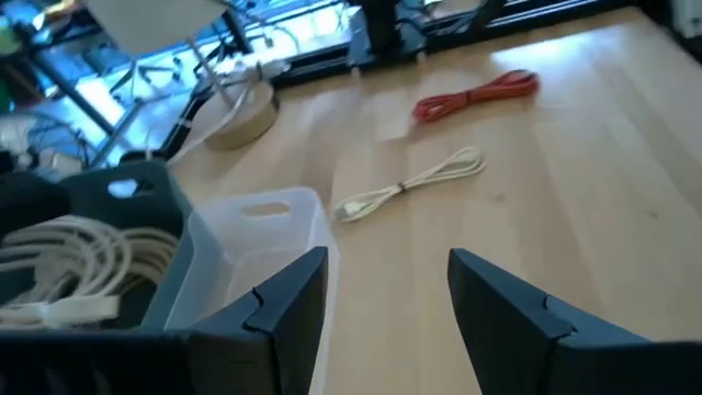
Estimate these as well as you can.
Behind the surface at 668,316, at a greater camera distance, sits the surface at 251,170, by 25.0 cm.
The depth at the surface at 572,65 is 45.2 cm.
A string stretched from the surface at 439,369 to the surface at 251,170 would measure 35.6 cm.
The distance from the surface at 11,258 to the surface at 668,316 is 56.8 cm.
Comparing how far the surface at 74,94 and the surface at 11,258 are from the camera, the nearer is the surface at 11,258.
Between the surface at 439,369 and the surface at 385,120, the one lying at greater depth is the surface at 385,120.
